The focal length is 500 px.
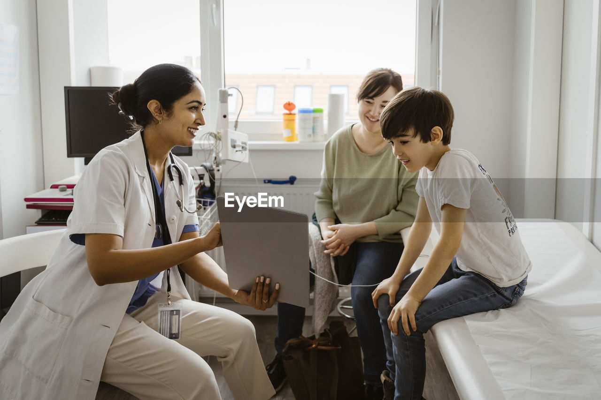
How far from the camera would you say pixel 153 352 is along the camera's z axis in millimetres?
1177

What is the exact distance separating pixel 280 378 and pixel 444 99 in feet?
3.98

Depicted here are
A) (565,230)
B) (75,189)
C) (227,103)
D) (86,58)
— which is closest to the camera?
(75,189)

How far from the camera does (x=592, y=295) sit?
1397mm

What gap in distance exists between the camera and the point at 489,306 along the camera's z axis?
1.35 metres

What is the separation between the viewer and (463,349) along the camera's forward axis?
1.16 metres

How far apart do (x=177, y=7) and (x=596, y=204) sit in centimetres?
223

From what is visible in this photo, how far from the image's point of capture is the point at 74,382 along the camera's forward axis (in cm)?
114

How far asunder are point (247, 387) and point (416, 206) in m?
0.96

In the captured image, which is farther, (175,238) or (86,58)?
(86,58)

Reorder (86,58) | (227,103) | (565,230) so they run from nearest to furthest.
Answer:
1. (565,230)
2. (227,103)
3. (86,58)

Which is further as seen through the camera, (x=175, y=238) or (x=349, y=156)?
(x=349, y=156)

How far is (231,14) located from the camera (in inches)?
106

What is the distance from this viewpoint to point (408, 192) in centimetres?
197

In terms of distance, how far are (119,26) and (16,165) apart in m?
0.96

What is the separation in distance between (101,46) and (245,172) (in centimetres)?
106

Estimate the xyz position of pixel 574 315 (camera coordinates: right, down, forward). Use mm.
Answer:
(727, 308, 1316)

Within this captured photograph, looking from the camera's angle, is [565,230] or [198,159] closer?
[565,230]

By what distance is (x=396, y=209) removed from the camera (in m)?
1.98

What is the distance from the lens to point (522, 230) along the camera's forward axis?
190 centimetres

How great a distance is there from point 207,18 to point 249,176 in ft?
2.84

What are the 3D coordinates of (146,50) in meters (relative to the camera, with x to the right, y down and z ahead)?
(-0.85, -0.83, 2.74)

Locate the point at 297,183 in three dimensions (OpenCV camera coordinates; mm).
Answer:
(-16, -85, 2561)
